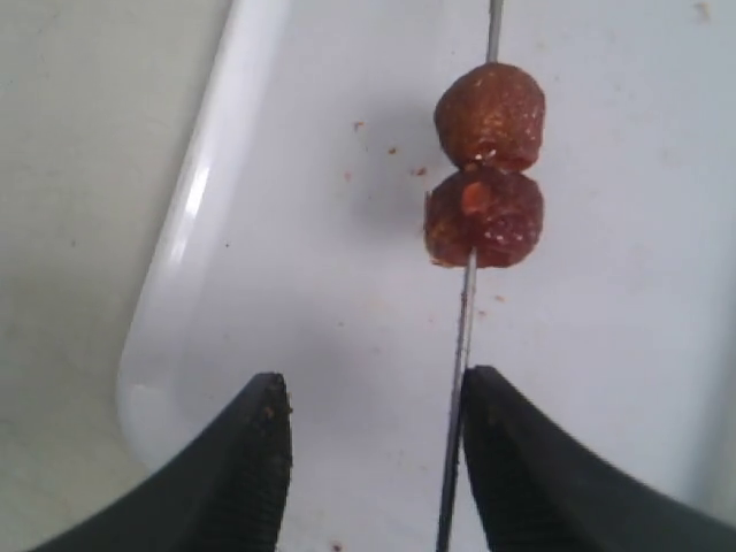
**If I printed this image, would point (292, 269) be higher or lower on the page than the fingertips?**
higher

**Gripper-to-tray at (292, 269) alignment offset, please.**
left by 1.0 in; up by 0.1 in

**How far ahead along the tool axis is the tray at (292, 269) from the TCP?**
2.9 in

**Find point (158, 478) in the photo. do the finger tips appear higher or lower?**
higher

